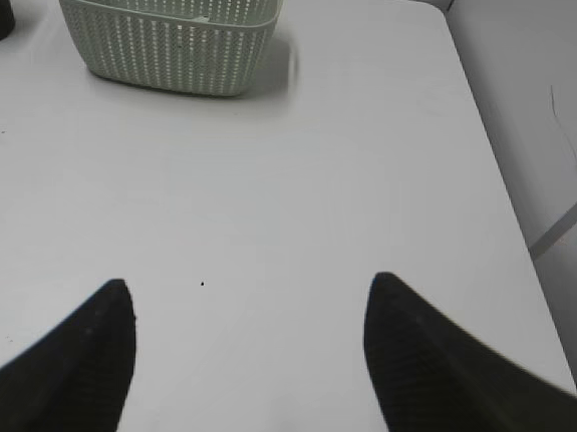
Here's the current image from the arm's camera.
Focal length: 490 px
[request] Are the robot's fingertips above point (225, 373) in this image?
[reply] Yes.
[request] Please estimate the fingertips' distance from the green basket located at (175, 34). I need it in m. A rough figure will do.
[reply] 0.36 meters.
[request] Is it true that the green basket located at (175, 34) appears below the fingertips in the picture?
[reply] No.
